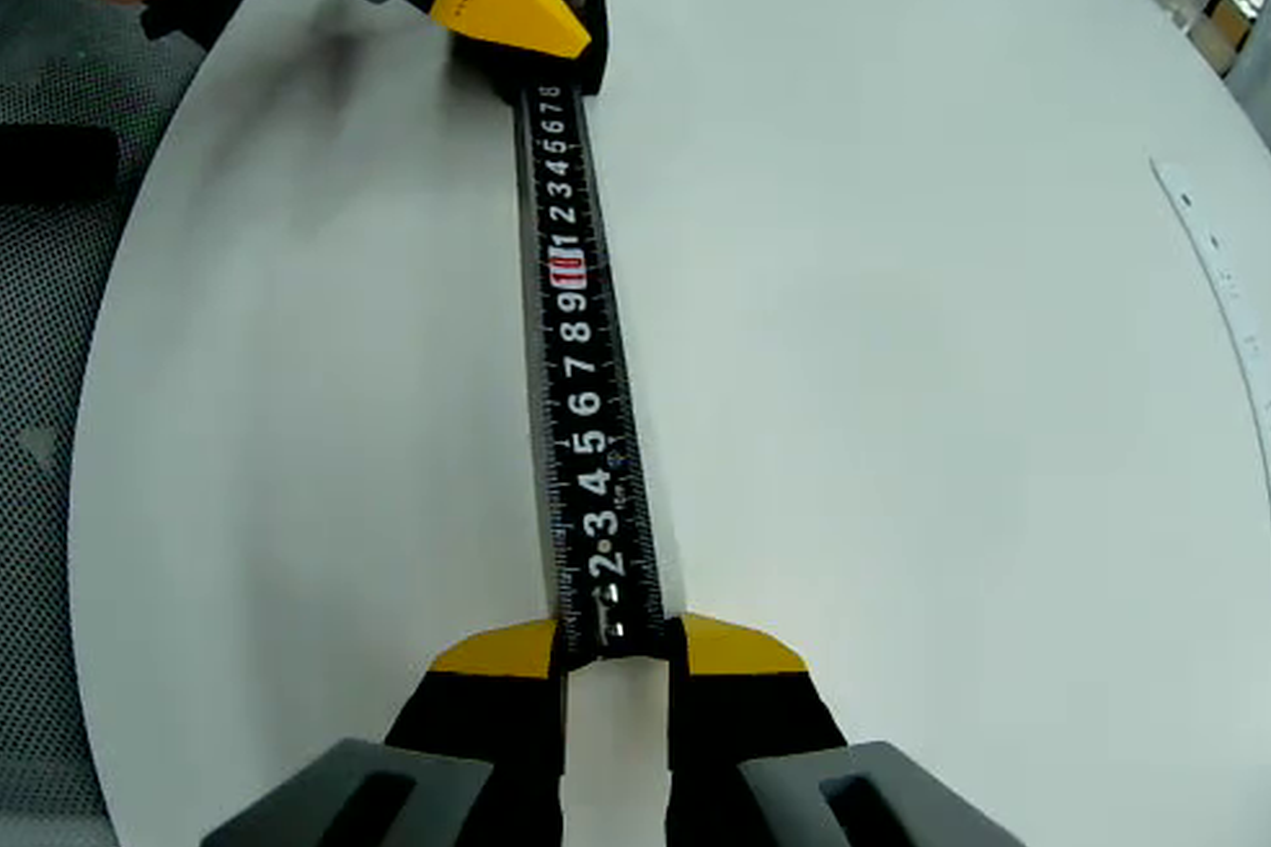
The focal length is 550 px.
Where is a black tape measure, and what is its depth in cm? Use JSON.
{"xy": [587, 450], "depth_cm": 12.3}
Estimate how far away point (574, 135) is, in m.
0.168
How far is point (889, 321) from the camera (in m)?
0.165
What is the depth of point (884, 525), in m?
0.141
